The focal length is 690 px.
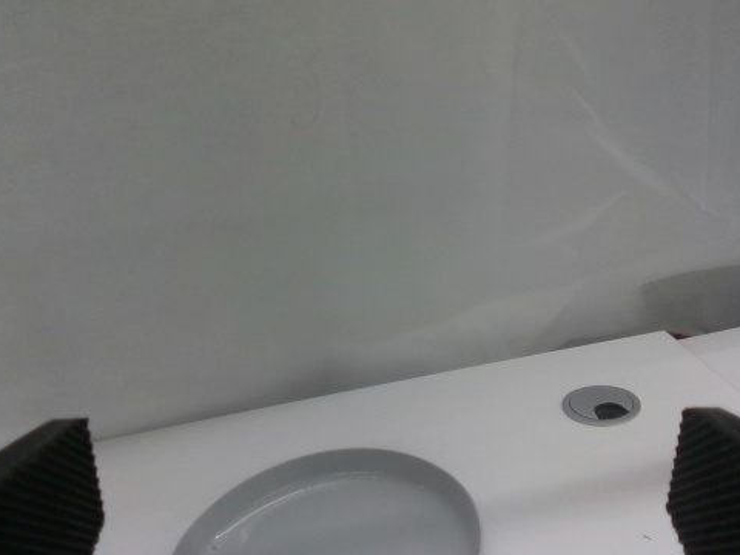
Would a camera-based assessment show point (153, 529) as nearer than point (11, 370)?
Yes

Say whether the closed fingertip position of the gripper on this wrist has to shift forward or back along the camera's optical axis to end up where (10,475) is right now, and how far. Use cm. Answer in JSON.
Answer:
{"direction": "back", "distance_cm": 2.5}

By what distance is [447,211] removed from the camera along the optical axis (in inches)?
24.07

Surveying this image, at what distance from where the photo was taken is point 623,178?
638 millimetres

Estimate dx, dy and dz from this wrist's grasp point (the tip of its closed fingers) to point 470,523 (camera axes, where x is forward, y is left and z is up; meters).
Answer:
(0.307, -0.057, -0.117)

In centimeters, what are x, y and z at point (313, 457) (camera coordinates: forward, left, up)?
(49.8, 4.0, -12.9)

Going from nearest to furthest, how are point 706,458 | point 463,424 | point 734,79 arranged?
1. point 706,458
2. point 463,424
3. point 734,79

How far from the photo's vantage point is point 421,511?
0.453 m

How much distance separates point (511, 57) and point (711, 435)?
1.702 feet

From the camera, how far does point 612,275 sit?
66.7 centimetres

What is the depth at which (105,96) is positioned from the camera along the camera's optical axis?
0.532 meters

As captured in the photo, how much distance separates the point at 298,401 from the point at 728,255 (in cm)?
43.5

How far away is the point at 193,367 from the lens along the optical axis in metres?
0.613

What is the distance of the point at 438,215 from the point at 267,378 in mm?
213

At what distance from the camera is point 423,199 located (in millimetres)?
603

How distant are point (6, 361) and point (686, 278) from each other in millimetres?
623

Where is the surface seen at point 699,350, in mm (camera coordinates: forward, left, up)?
(626, -291, -65)

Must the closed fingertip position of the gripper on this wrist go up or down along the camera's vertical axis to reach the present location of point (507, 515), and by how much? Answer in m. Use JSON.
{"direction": "down", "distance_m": 0.116}

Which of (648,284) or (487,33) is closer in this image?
(487,33)

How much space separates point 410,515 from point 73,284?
1.089 feet

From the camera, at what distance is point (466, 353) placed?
0.660 meters

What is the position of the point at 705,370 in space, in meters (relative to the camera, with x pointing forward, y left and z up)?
(0.573, -0.271, -0.075)

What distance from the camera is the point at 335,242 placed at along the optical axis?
60.0 centimetres

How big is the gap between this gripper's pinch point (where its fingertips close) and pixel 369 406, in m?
0.483

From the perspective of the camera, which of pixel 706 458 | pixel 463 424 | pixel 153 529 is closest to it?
pixel 706 458

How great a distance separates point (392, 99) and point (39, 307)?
33.8cm
